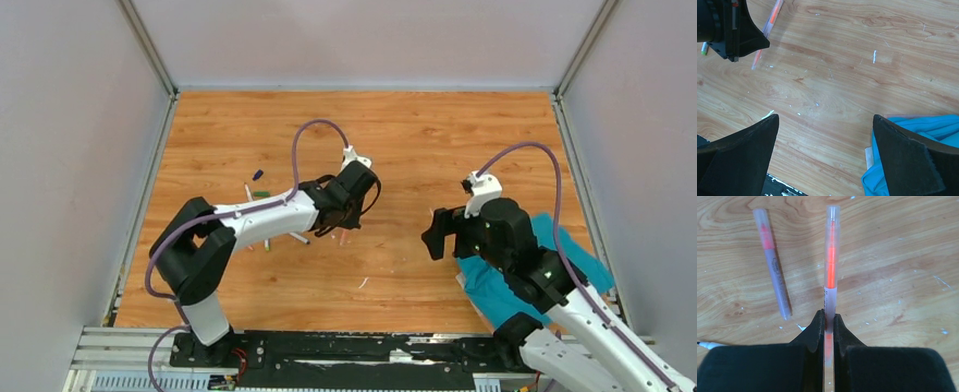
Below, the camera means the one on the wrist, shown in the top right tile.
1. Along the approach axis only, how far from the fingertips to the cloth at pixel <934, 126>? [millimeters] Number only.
40
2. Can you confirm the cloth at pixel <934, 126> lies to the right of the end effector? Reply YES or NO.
YES
